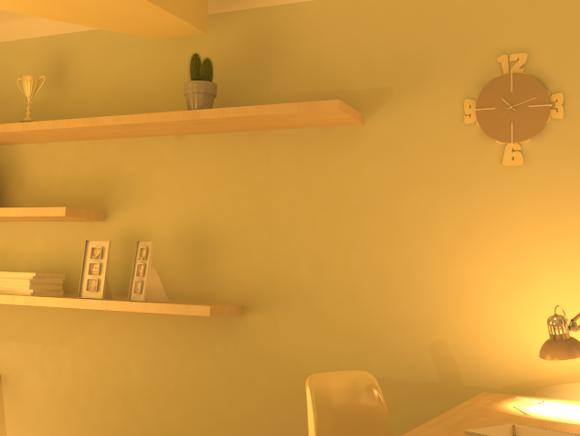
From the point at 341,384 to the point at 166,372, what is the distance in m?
1.11

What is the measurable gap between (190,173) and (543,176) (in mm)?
1514

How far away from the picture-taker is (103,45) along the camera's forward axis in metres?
3.92

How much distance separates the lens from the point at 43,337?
390 centimetres

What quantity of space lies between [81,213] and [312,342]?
47.5 inches

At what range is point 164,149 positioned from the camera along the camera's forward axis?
3.72 metres

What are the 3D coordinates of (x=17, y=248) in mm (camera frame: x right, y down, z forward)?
(-1373, 154, 4023)

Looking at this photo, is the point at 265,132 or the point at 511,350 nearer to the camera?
the point at 511,350

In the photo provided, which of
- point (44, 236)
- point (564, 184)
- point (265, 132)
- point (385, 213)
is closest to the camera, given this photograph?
point (564, 184)

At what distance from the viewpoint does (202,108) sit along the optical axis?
341 centimetres

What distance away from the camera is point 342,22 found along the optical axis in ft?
11.2

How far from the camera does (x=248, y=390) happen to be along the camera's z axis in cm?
345

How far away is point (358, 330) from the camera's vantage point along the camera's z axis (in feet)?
10.8

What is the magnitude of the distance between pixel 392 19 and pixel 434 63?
0.27m

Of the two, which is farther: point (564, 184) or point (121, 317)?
point (121, 317)

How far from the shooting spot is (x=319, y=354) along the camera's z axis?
3340mm

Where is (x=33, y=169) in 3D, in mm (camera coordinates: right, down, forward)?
(-1302, -244, 4030)

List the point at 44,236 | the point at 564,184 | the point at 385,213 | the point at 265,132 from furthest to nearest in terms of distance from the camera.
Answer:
the point at 44,236 > the point at 265,132 > the point at 385,213 > the point at 564,184

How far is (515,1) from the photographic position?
3148mm

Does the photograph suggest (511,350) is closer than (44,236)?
Yes

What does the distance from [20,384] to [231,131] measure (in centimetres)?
164

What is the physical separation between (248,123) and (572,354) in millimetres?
1563

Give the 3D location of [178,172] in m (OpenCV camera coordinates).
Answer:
(-0.51, -0.21, 3.69)
